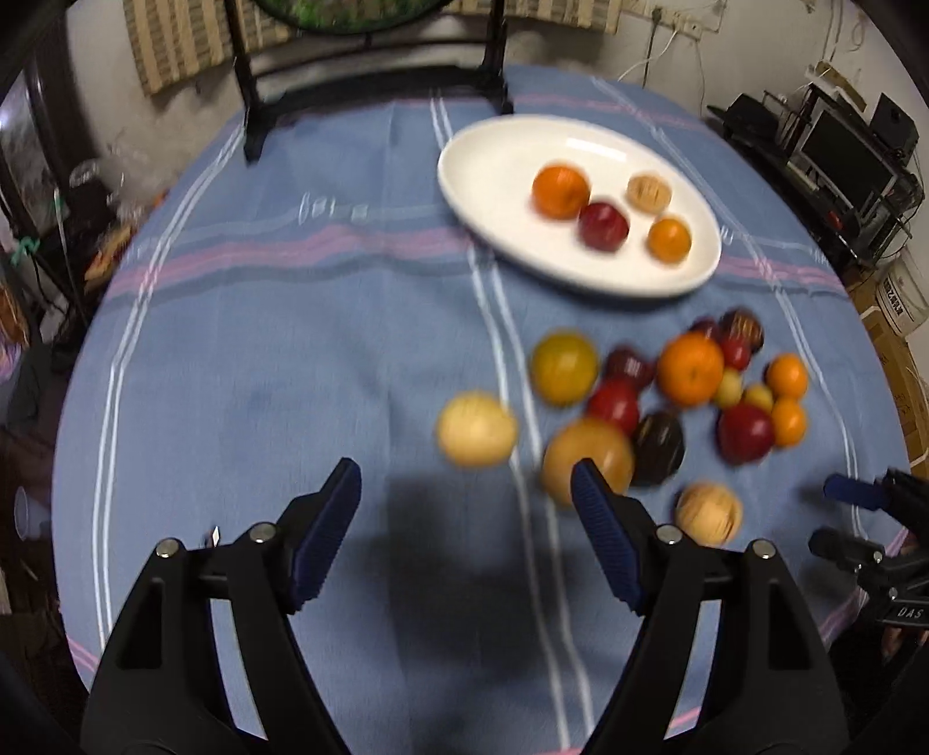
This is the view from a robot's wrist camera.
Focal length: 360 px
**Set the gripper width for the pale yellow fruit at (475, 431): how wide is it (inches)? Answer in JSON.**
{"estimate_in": 1.5}

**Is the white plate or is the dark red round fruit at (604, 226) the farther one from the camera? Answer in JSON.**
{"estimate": "white plate"}

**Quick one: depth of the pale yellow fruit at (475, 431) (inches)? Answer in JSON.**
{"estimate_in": 6.3}

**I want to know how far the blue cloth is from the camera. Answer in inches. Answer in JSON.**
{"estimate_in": 8.7}

